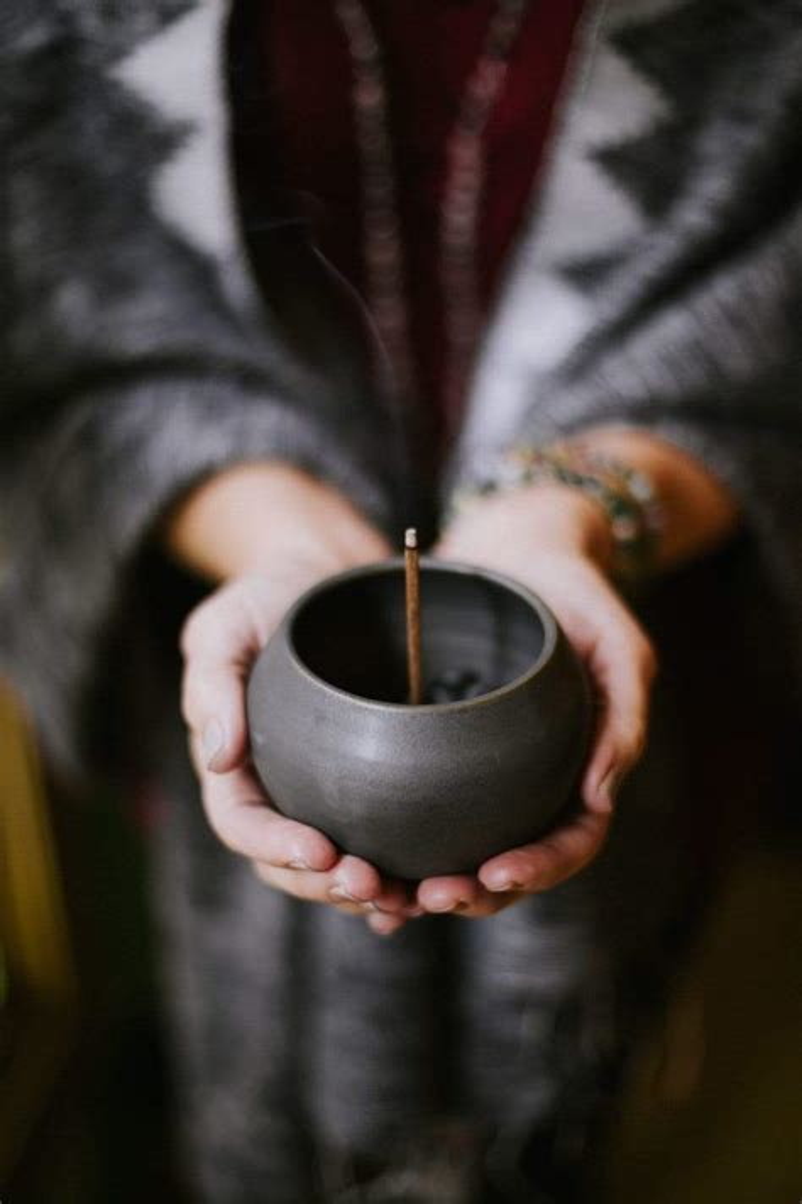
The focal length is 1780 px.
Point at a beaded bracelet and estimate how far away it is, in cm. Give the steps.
Location: (596, 485)
Edges: (505, 454), (659, 532)
Apparent size = √((659 − 505)² + (532 − 454)²) = 173 px
True size ≈ 7.0 cm
Distance = focal length × true size ÷ apparent size = 1780 × 7.0 ÷ 173 = 72.0 cm
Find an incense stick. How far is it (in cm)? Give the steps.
Location: (413, 615)
Edges: (411, 527), (415, 705)
Apparent size = √((415 − 411)² + (705 − 527)²) = 178 px
True size ≈ 5.7 cm
Distance = focal length × true size ÷ apparent size = 1780 × 5.7 ÷ 178 = 57.0 cm
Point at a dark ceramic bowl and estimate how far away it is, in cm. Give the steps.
Location: (428, 745)
Edges: (249, 698), (587, 735)
Apparent size = √((587 − 249)² + (735 − 698)²) = 340 px
True size ≈ 10.7 cm
Distance = focal length × true size ÷ apparent size = 1780 × 10.7 ÷ 340 = 56.0 cm
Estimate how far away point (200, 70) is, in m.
0.685
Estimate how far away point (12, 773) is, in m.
0.977
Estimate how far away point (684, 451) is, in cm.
74.4
